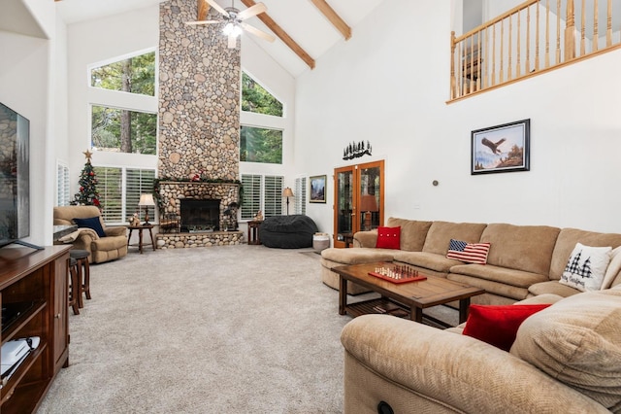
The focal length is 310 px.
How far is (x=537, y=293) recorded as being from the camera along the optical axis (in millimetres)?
2705

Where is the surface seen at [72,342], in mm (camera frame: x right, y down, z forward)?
(-1931, 1097, 2539)

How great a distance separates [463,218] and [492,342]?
151 inches

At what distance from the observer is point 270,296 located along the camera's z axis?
3.78 metres

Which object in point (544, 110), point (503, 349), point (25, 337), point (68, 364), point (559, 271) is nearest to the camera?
point (503, 349)

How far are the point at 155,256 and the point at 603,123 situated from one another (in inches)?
284

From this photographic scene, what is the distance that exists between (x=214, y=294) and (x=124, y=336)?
1.24 m

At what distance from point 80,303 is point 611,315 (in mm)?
4058

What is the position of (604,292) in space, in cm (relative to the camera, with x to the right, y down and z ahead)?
(102, 30, 109)

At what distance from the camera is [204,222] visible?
27.0 ft

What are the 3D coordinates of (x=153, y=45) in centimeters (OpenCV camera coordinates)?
(-384, -396, 768)

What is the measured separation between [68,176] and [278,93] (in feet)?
18.5

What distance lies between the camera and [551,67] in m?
3.58

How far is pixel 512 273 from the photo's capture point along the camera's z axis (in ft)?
10.3

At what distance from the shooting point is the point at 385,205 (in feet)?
19.6

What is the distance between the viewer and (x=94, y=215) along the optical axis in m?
6.16

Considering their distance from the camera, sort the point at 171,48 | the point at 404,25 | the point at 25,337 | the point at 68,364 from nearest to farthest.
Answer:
the point at 25,337
the point at 68,364
the point at 404,25
the point at 171,48

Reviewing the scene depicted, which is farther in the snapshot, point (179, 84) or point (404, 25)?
point (179, 84)

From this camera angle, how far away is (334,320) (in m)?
3.06

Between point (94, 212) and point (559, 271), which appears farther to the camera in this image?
point (94, 212)

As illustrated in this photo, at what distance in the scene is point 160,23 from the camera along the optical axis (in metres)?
7.74

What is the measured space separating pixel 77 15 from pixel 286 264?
266 inches

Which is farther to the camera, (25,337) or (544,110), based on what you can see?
(544,110)
